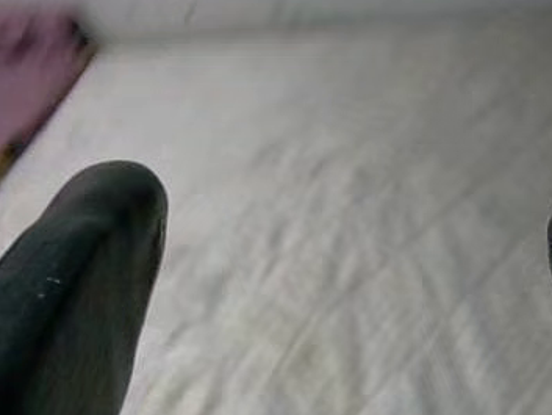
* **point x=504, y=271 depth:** 66.1 cm.
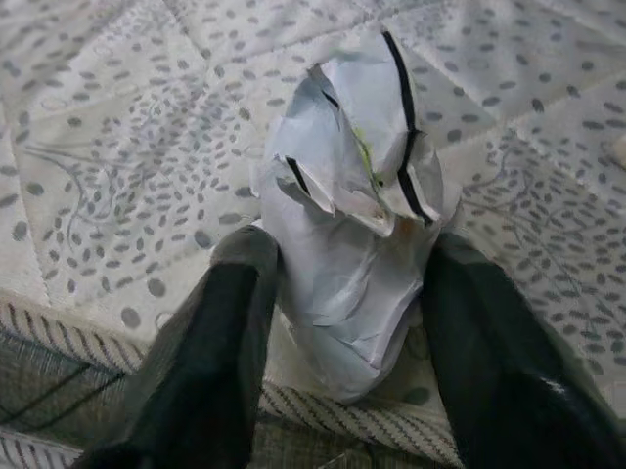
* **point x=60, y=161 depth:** 16.9 cm.
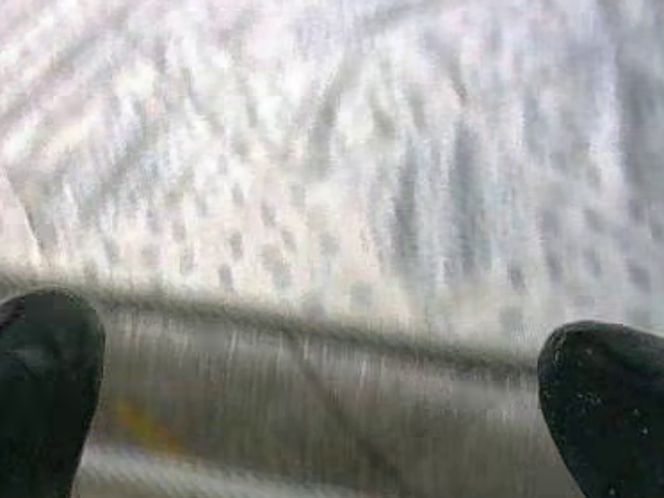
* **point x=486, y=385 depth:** 24.6 cm.
